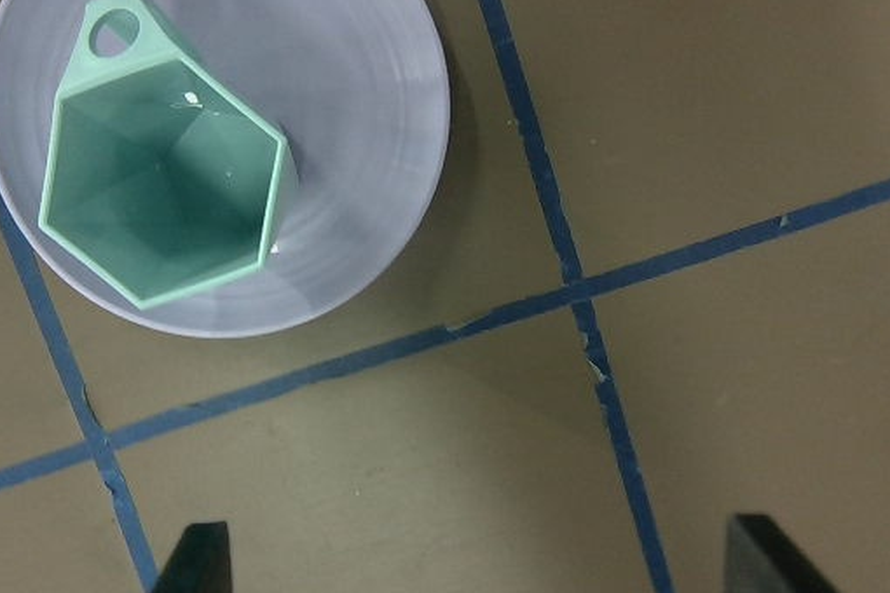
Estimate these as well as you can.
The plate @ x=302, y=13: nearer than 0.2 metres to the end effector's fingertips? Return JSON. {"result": false}
